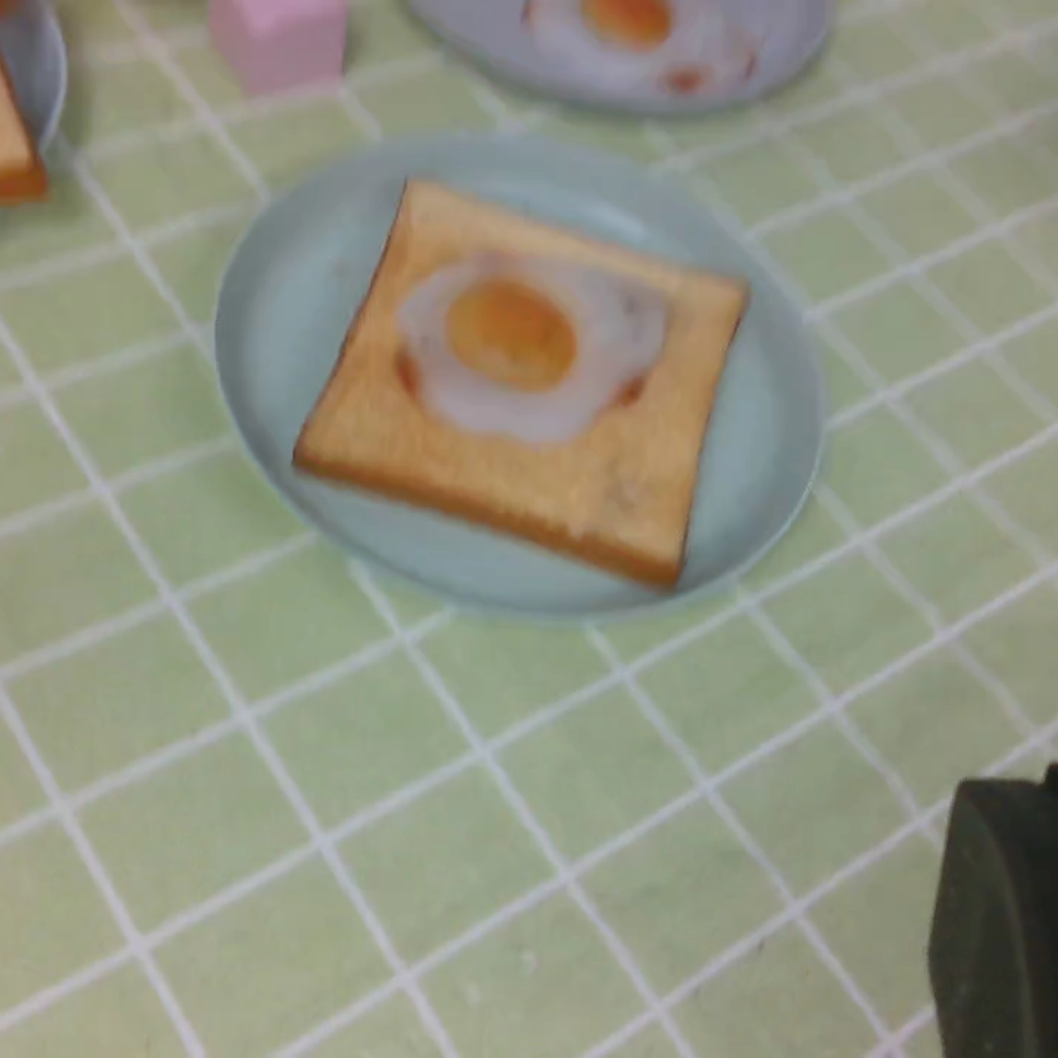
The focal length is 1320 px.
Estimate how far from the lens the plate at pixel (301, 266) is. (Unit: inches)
16.5 inches.

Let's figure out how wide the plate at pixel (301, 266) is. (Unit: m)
0.186 metres.

